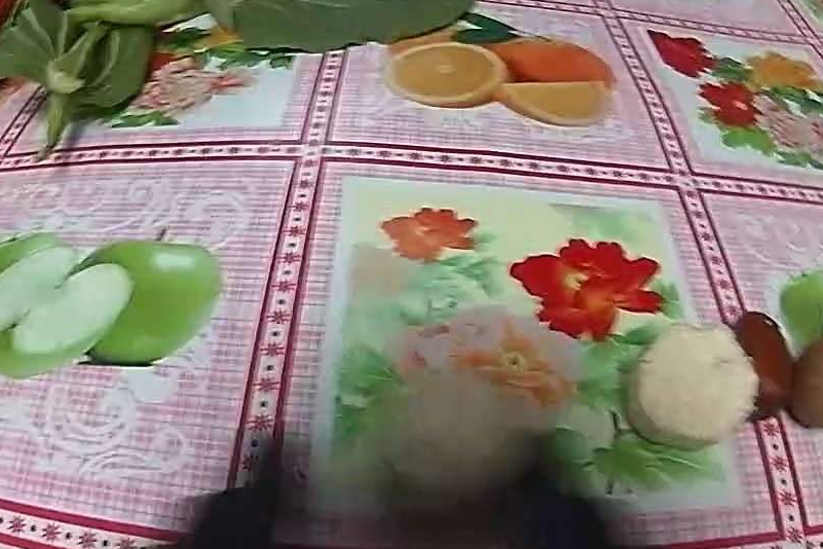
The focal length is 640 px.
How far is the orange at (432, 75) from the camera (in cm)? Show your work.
Physical span ~ 4.5 cm
Edge pixels: (385, 75), (507, 75)
Apparent span = 507 - 385 = 122 px
Distance from the camera = focal length * physical span / apparent span = 640 * 4.5 / 122 = 23.6 cm
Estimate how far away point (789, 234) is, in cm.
17.8
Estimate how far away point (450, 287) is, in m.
0.160
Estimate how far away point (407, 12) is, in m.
0.252
